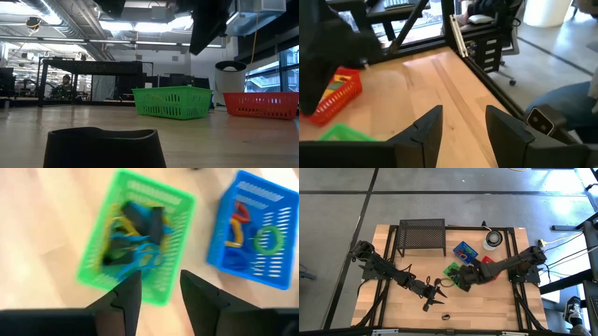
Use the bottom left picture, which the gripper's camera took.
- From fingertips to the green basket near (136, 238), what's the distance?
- ~4.6 in.
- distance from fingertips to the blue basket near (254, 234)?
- ~9.3 in.
